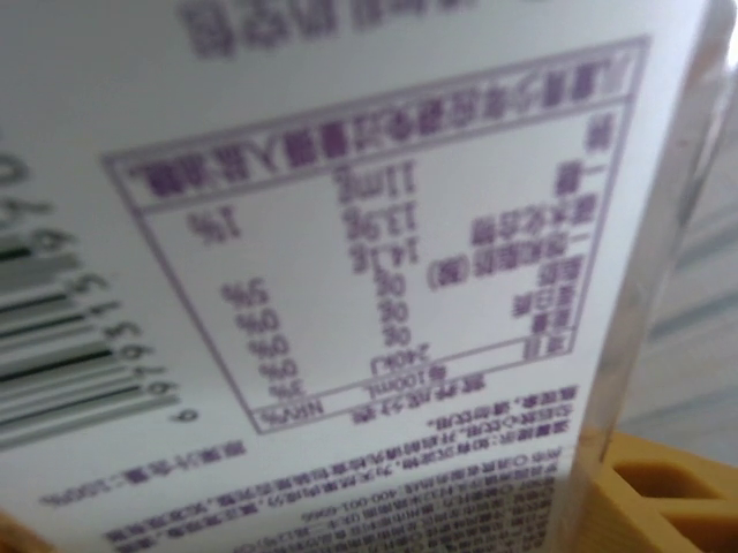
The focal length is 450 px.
Input: depth from camera for point x=730, y=259
Give it in centimeters.
Output: 58.6
Input: What distance is point x=467, y=311 from the camera at? Give it in centimeters.
Output: 4.2
Input: What's the distance to point x=722, y=280 from the camera position? Give it in centimeters.
Output: 59.3
Input: How far away from the viewer does point x=686, y=279 sit? Give it in centimeters.
Output: 61.8
Input: Would you say point x=725, y=160 or point x=633, y=406 is farther from the camera?
Output: point x=633, y=406
Input: From where this photo was taken, how far away is point x=668, y=313? Give it in centimeters.
Output: 63.5
Input: Please give distance of point x=730, y=259 from point x=668, y=313. Give it in centimeters.
Output: 10.3
